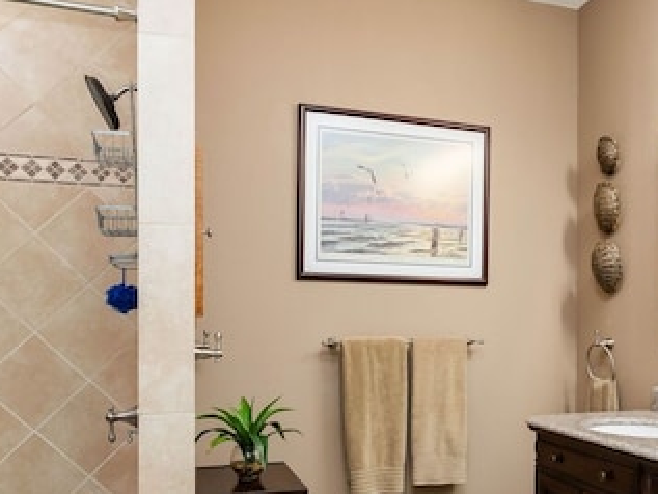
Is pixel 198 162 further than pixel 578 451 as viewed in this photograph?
Yes

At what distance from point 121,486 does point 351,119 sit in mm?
1745

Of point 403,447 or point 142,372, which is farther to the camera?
point 403,447

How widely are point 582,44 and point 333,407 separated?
6.82 ft

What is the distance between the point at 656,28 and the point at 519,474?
204 cm

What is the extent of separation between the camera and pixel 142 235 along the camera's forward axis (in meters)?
1.99

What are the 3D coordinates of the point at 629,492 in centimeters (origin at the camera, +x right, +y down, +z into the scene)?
(87, 72, 191)

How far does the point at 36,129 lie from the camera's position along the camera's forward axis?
9.57 ft

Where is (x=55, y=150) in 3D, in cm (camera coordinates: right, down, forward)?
(-99, -34, 292)

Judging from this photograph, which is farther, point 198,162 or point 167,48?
point 198,162

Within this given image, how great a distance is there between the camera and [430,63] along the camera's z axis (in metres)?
3.26

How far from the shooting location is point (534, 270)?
10.8 feet

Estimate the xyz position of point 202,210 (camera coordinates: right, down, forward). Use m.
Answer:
(-0.44, -0.12, 2.70)

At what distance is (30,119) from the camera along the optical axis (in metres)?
2.92

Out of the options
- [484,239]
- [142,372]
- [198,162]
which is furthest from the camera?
[484,239]

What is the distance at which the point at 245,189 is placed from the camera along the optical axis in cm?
302

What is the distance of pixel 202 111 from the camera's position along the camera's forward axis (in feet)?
9.88

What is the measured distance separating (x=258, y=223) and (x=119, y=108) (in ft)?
2.18

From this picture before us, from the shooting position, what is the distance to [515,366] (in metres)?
3.23

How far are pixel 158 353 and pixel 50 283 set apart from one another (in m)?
1.08

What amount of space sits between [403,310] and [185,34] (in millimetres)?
1511

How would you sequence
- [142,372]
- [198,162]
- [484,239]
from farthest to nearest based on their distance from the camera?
[484,239] → [198,162] → [142,372]

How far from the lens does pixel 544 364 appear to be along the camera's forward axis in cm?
326
